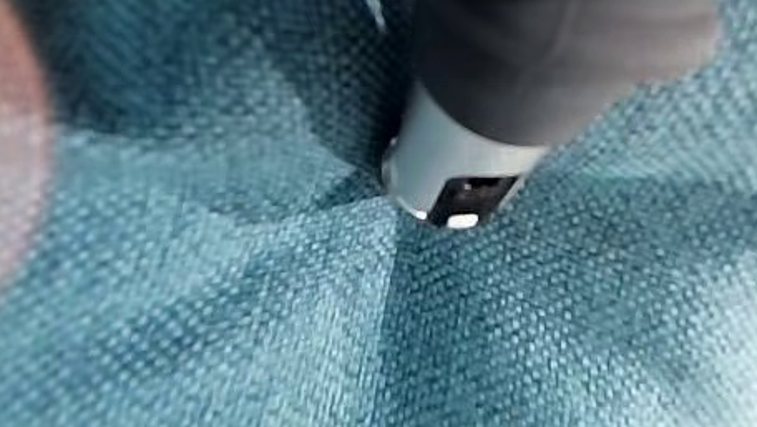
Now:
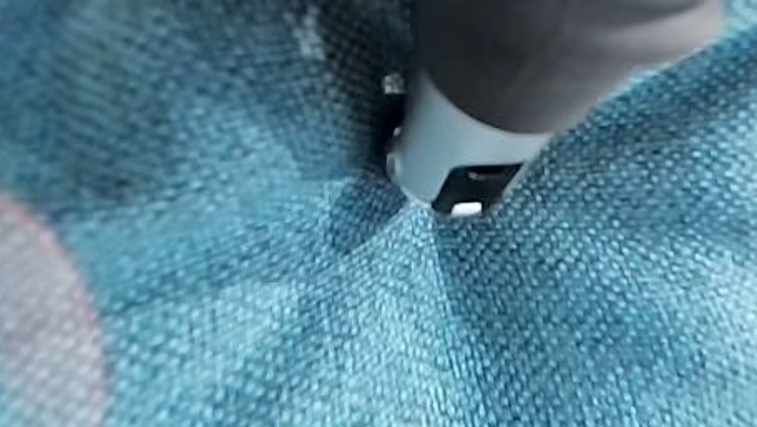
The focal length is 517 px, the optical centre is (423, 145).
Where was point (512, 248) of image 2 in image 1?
[462, 292]
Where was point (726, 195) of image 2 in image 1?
[680, 336]
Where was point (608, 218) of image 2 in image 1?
[562, 308]
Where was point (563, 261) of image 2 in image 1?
[501, 327]
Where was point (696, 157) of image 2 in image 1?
[671, 289]
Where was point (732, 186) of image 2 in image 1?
[690, 331]
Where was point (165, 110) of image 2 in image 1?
[180, 50]
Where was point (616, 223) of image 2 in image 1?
[568, 316]
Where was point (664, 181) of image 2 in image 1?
[631, 299]
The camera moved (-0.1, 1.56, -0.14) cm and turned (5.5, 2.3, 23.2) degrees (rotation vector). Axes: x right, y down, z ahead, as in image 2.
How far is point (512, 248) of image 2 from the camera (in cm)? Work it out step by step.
Match in image 1: (462, 292)
Lens distortion: small
Corrected for the turn = (462, 292) rotated by (-5.5, -2.3, -23.2) degrees = (509, 321)
Parallax in y = 321 - 248 = 73 px
Pixels from centre = 321 - 145 = 176 px
Depth = (focal length · move down - pixels from centre · move ahead) / parallax = (517 · 1.56 - 176 · (-0.14)) / 73 = (806.52 - (-24.64)) / 73 = 831.16 / 73 = 11.4 cm
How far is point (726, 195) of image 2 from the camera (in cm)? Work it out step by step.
Match in image 1: (680, 336)
Lens distortion: small
Corrected for the turn = (680, 336) rotated by (-5.5, -2.3, -23.2) degrees = (727, 272)
Parallax in y = 272 - 195 = 77 px
Pixels from centre = 272 - 145 = 127 px
Depth = (focal length · move down - pixels from centre · move ahead) / parallax = (517 · 1.56 - 127 · (-0.14)) / 77 = (806.52 - (-17.78)) / 77 = 824.3 / 77 = 10.7 cm
